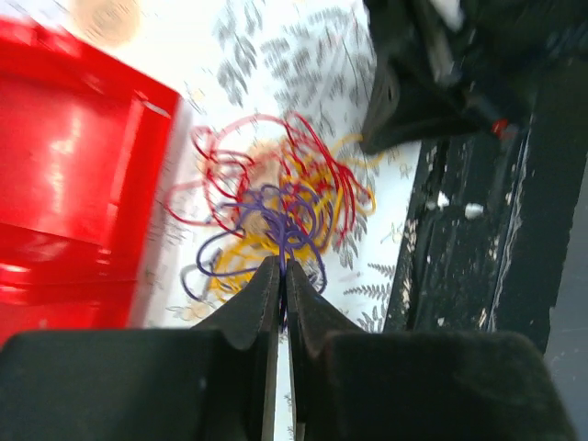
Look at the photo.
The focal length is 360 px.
Q: In terms of depth, which comes first from the camera: the surface at 88,271 or the bin? Answer in a sentence. Don't guess: give "none" if it isn't shown.
A: It looks like the surface at 88,271 is nearer.
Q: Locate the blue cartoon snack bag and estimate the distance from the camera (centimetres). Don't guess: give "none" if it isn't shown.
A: none
Q: What's the camera depth reading for the surface at 566,61? No need to be exact. Tell me briefly.
A: Close to 28 cm.
